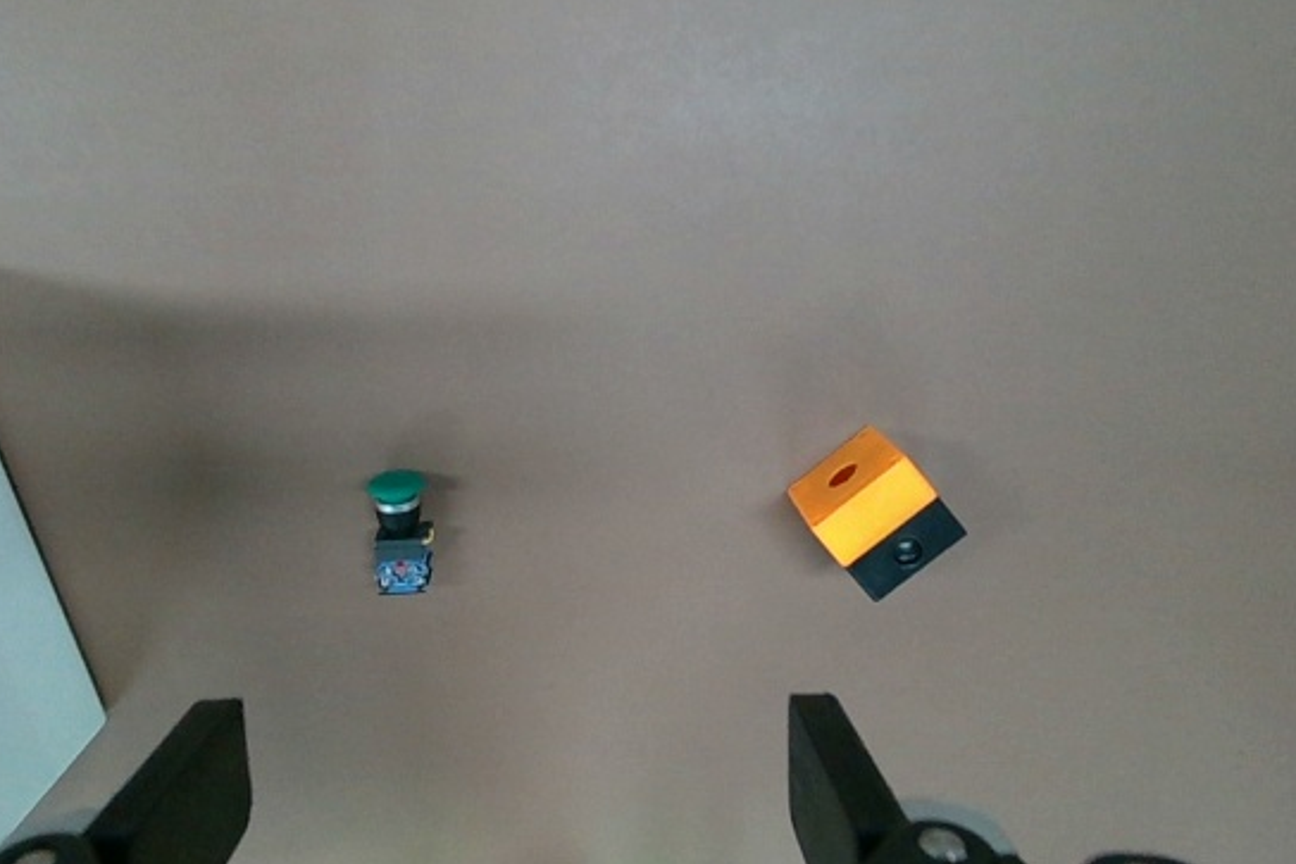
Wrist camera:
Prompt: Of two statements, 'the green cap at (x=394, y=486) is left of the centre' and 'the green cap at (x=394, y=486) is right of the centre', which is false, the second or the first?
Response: The second.

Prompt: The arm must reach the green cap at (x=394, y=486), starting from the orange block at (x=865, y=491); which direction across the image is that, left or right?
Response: Left.

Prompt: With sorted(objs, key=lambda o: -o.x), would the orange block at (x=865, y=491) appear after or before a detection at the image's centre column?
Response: Before.

